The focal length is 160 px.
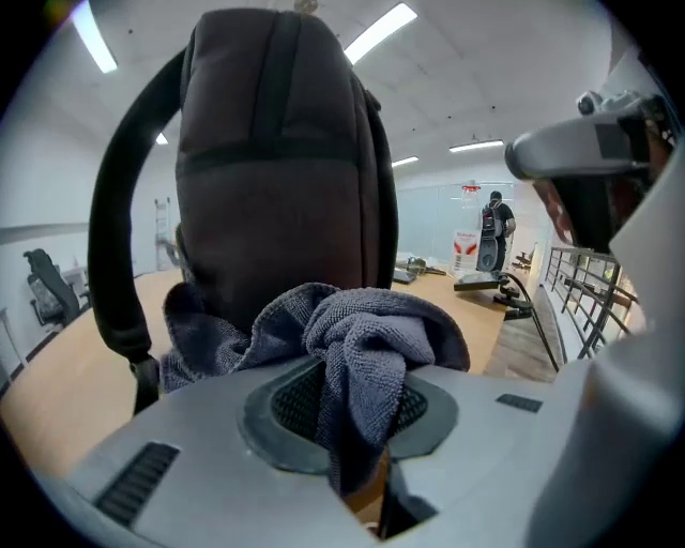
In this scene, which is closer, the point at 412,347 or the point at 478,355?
the point at 412,347

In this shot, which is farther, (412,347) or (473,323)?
(473,323)

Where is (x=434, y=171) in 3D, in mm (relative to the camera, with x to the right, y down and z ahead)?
(2791, -3164, 4160)

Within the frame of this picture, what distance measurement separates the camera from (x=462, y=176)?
11.693ft

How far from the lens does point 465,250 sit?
0.443 m

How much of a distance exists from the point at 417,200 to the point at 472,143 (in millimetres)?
2488

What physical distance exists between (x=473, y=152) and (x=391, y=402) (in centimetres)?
573.4

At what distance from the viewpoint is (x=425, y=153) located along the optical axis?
4.015m

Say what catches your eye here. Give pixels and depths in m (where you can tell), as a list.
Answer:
- backpack (284, 161)
- cloth (364, 341): 0.073 m

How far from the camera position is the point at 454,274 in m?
0.475

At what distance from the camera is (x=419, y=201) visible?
4765 mm

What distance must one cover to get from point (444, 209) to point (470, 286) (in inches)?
203.29

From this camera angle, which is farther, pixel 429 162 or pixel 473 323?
pixel 429 162

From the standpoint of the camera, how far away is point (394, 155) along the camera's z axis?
4.551 metres

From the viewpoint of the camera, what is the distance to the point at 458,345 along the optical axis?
0.089 meters

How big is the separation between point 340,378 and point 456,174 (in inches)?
222.66

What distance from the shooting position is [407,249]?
17.628ft

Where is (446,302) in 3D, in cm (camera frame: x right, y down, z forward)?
(20.2, 5.6, 28.5)
